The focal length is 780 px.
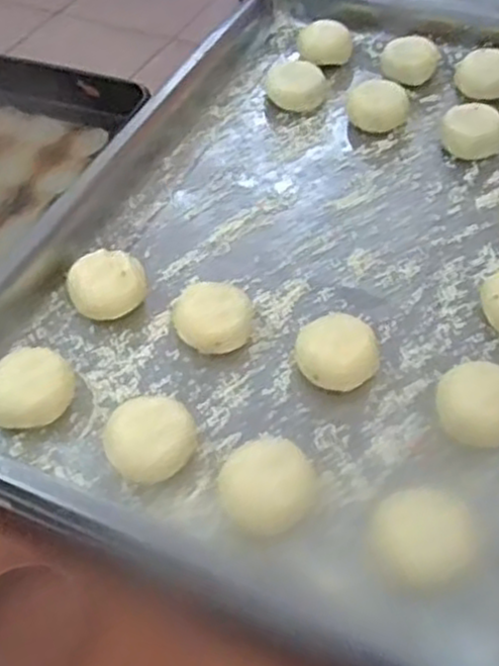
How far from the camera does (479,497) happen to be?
0.458 meters

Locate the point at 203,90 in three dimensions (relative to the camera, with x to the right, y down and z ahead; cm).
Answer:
(-4.2, -22.6, 70.8)

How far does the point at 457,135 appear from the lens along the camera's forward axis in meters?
0.638

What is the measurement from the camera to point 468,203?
612 mm

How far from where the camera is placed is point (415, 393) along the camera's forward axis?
0.505 meters

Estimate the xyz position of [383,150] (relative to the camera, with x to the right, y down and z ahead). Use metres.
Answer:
(0.117, -0.160, 0.671)

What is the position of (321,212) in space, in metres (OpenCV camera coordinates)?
(0.058, -0.097, 0.620)

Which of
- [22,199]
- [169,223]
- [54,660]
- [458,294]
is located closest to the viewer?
[54,660]

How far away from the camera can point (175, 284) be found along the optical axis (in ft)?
1.878

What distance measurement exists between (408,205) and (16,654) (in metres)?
0.418

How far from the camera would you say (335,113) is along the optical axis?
70.5 centimetres

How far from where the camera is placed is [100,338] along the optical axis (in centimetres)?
53.7

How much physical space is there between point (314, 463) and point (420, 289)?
16.2 centimetres

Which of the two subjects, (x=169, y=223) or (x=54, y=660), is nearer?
(x=54, y=660)

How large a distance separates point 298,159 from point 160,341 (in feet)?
0.745

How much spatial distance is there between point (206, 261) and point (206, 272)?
0.038 feet

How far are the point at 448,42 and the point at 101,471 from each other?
546mm

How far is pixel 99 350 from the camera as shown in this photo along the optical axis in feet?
1.742

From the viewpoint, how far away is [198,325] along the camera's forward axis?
520mm

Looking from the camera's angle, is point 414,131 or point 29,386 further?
point 414,131

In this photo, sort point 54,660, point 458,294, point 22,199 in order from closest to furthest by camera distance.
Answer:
point 54,660 → point 458,294 → point 22,199

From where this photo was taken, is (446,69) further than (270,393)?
Yes

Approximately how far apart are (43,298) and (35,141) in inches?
15.71
